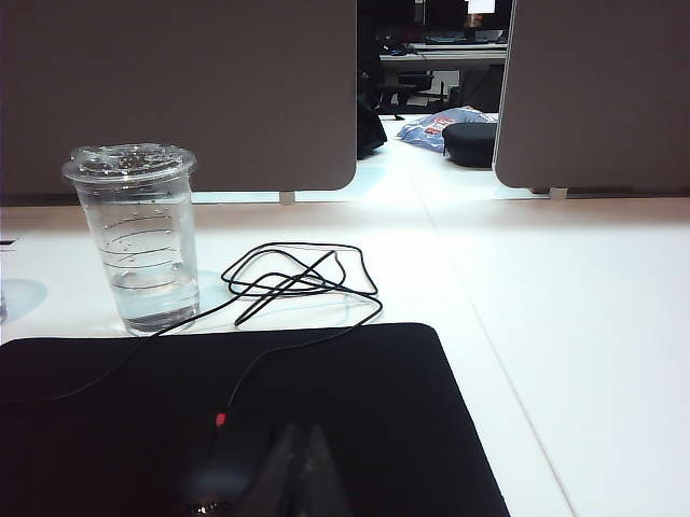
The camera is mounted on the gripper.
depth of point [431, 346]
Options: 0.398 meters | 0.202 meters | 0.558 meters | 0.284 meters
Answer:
0.398 meters
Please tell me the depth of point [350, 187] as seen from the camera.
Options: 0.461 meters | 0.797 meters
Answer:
0.797 meters
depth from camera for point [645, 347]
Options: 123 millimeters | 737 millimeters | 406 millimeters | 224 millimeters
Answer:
406 millimeters
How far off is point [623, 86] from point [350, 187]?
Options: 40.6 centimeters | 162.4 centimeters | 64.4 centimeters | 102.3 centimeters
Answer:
40.6 centimeters
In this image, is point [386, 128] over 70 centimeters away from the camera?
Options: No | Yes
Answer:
Yes
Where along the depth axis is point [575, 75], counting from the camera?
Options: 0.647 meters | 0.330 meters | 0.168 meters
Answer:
0.647 meters
